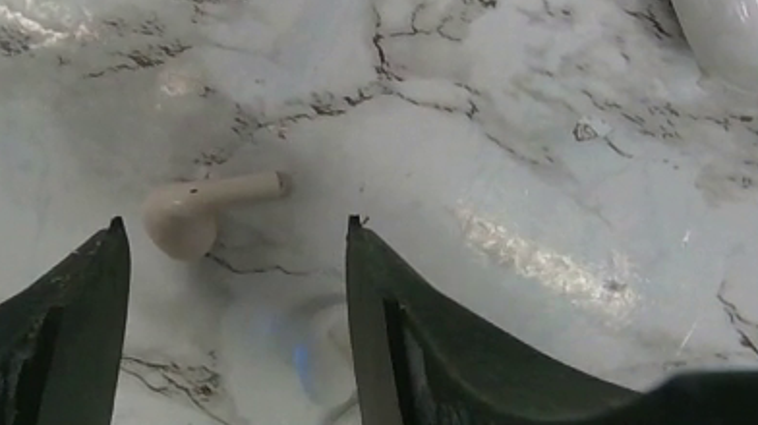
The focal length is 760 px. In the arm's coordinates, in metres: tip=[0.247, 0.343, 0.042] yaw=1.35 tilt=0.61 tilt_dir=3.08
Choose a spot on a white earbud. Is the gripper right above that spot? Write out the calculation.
White earbud: at (180, 211)
Where the gripper would land: (252, 201)
Error right in the image ~ -0.017 m
Error up in the image ~ -0.003 m
Image right, in the arm's axes = (cos(yaw), sin(yaw)) = (cos(1.35), sin(1.35)) = (0.219, 0.976)
Image up, in the arm's axes = (-sin(yaw), cos(yaw)) = (-0.976, 0.219)
Move = error right * image right + error up * image up = -0.017 * (0.219, 0.976) + (-0.003) * (-0.976, 0.219) = (-0.001, -0.017) m
Target = tip + move = (0.247, 0.343) + (-0.001, -0.017) = (0.246, 0.326) m
Length of the move = sqrt((-0.001)**2 + (-0.017)**2) = 0.017 m
Lined up (within 0.02 m)? 0.017 < 0.02, so yes
